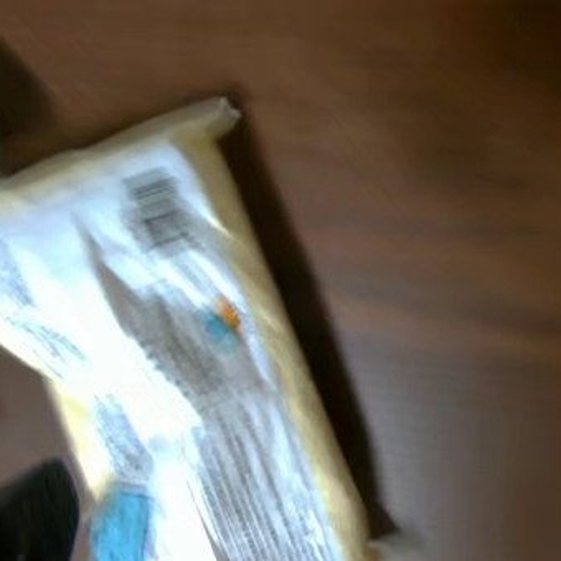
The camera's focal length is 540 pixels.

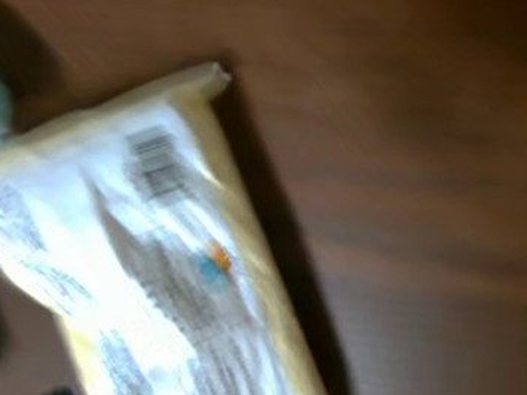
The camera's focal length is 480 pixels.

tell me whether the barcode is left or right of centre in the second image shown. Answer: left
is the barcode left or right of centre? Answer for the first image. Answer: left
